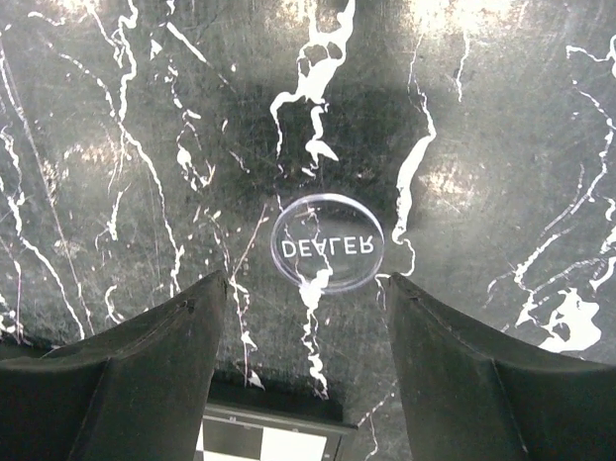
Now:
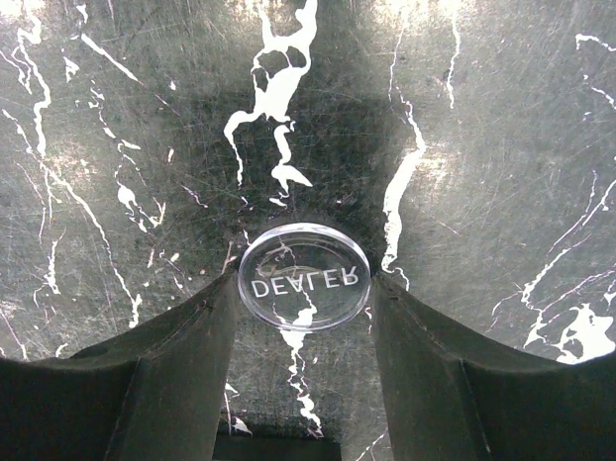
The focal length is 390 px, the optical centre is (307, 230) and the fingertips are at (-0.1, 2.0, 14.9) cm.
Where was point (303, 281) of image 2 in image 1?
[326, 246]
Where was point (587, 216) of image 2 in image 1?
[575, 205]
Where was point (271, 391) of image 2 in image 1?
[286, 348]
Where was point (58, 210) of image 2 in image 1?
[127, 165]
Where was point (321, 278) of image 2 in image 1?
[341, 244]
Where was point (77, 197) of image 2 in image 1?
[144, 155]
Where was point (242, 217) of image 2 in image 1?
[277, 183]
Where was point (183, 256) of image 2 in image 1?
[224, 214]
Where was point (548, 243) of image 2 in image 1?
[539, 228]
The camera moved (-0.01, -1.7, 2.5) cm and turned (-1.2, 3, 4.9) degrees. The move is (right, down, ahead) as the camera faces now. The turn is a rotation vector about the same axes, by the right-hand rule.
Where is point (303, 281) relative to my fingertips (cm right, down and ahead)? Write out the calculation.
Match in image 1: (326, 246)
Lens distortion: small
With the camera's turn undone = (326, 246) rotated by (1.2, -3, -4.9) degrees = (307, 237)
Shift in y = 237 - 281 = -44 px
Pixels from centre = 237 - 230 = 7 px
Depth = (focal length * move down - pixels from centre * move ahead) / shift = (390 * (-1.7) - 7 * 2.5) / (-44) = (-663 - 17.5) / (-44) = -680.5 / (-44) = 15.5 cm
Right of the camera = (x - centre x) * depth / focal length = (303 - 307) * 15.5 / 390 = -0.2 cm
Down from the camera = (y - centre y) * depth / focal length = (281 - 230) * 15.5 / 390 = 2.0 cm
From the fingertips = (right, down, depth) - fingertips = (-0.2, 2.0, 15.5) - (-0.1, 2.0, 14.9) = (-0.1, 0.0, 0.6) cm
Between the fingers? yes
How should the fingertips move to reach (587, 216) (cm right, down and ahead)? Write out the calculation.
Match in image 1: (575, 205)
Lens distortion: small
With the camera's turn undone = (575, 205) rotated by (1.2, -3, -4.9) degrees = (543, 177)
Shift in x = 543 - 587 = -44 px
Pixels from centre = 543 - 307 = 236 px
Depth = (focal length * move right - pixels from centre * move ahead) / shift = (390 * (-0.01) - 236 * 2.5) / (-44) = (-3.9 - 590) / (-44) = -593.9 / (-44) = 13.5 cm
Right of the camera ~ 9.9 cm
Down from the camera ~ -0.5 cm
From the fingertips = (right, down, depth) - fingertips = (9.9, -0.5, 13.5) - (-0.1, 2.0, 14.9) = (10.0, -2.5, -1.4) cm
Between the fingers? no
